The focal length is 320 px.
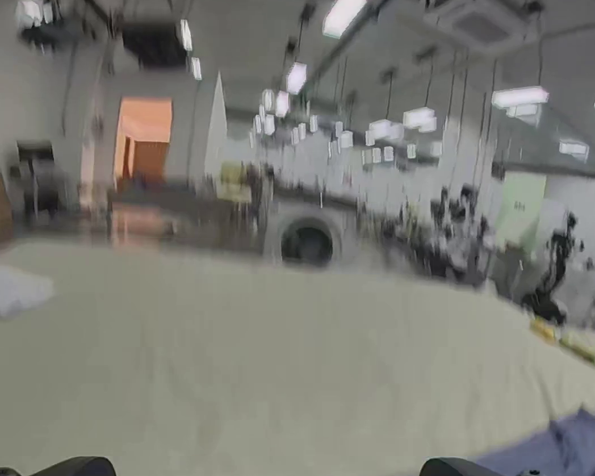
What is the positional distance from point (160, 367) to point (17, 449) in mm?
223

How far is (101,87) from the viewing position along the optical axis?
17.836 ft

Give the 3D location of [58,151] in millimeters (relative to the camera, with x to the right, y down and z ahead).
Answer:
(-4535, -1962, 5079)

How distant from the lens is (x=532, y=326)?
931 millimetres

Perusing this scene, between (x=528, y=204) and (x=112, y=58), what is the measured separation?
8.419 meters

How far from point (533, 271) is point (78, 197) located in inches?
323.41

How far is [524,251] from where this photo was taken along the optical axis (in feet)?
15.237

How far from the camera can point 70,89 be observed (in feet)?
16.230

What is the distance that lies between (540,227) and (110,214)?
18.909 ft

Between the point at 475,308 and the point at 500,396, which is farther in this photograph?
the point at 475,308

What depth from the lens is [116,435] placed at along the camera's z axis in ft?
0.805

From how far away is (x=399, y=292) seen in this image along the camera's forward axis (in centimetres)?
104.1

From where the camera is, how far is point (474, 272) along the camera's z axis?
532.5 centimetres

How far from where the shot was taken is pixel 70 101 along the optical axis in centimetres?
500.6

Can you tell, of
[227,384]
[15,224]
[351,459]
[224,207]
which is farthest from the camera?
[15,224]

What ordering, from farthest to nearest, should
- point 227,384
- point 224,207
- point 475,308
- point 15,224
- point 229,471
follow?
point 15,224 → point 224,207 → point 475,308 → point 227,384 → point 229,471

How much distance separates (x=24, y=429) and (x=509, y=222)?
6493 mm

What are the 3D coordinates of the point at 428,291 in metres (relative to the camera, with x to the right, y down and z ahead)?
(0.501, 0.184, 1.158)

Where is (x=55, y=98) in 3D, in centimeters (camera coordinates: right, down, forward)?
(-451.5, -305.0, 483.9)

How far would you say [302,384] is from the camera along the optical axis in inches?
16.55

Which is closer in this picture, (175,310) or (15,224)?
(175,310)

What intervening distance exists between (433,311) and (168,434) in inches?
32.72
